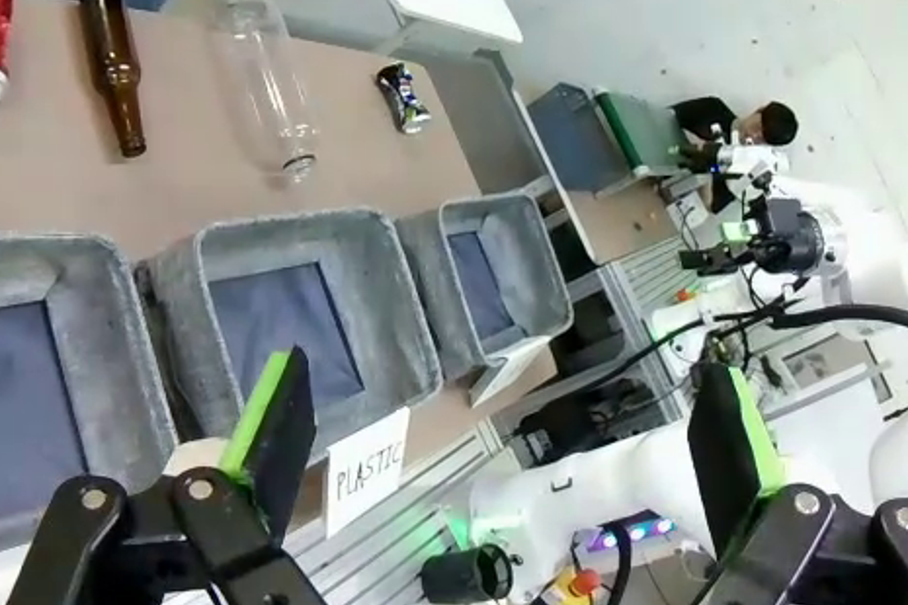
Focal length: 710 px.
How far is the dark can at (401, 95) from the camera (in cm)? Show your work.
Actual size ≈ 11.6 cm
Opposite edges: (388, 67), (419, 132)
Size in the image = √((419 − 388)² + (132 − 67)²) = 72 px
Depth = focal length × actual size ÷ size in the image = 710 × 11.6 ÷ 72 = 114.4 cm
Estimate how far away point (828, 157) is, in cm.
329.4
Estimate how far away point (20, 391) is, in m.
0.466
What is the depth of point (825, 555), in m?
0.082
